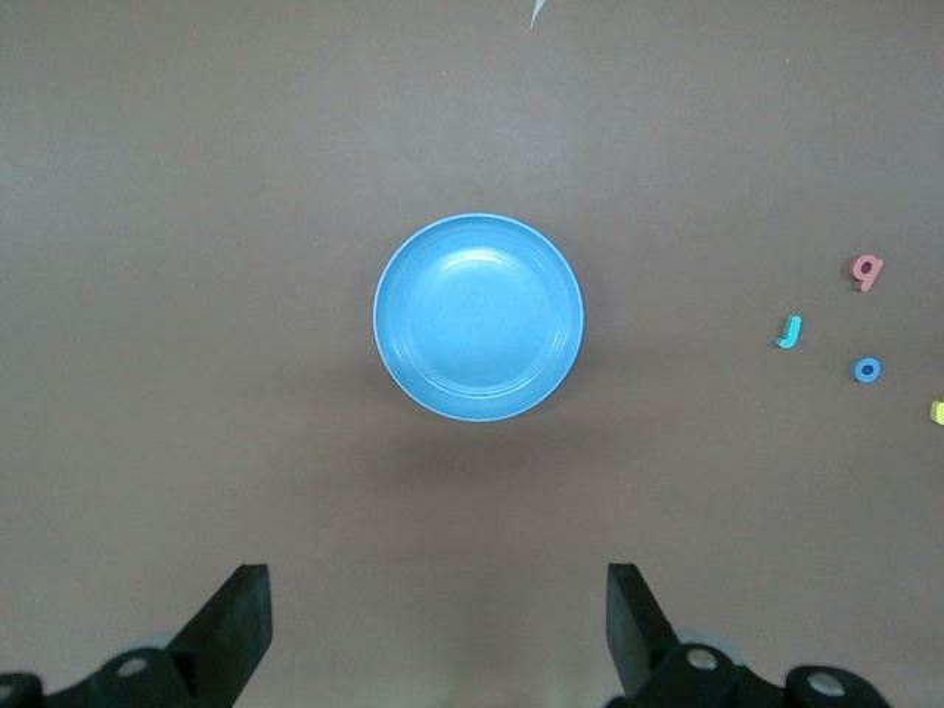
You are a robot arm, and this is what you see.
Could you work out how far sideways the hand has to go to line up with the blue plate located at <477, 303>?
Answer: 1.0 cm to the right.
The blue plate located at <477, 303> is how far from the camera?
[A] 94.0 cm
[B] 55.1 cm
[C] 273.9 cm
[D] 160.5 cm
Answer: B
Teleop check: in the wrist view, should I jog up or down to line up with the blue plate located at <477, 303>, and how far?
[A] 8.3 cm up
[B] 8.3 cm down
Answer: A
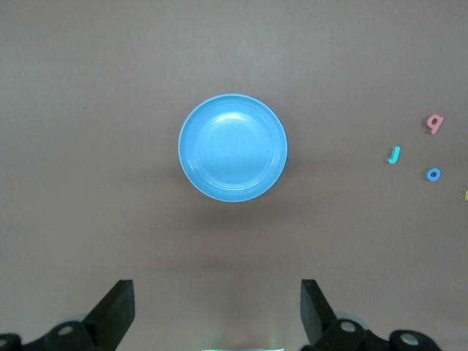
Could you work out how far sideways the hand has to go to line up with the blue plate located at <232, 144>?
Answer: 0.3 cm to the right.
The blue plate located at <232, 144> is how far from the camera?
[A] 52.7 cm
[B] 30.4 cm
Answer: A
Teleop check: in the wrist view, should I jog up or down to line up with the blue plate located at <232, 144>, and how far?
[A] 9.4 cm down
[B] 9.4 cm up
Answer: B
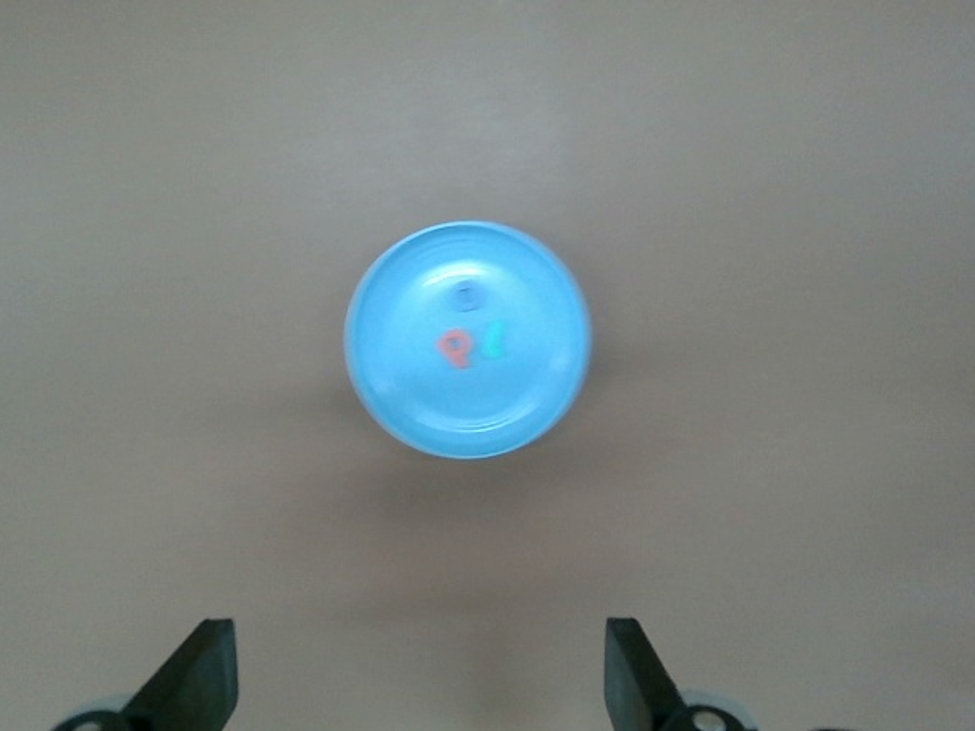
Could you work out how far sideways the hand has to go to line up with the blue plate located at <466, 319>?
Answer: 1.3 cm to the right.
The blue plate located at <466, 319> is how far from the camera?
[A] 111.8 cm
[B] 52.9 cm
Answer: B
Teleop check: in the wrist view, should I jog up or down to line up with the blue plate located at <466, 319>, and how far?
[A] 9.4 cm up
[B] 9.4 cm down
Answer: A
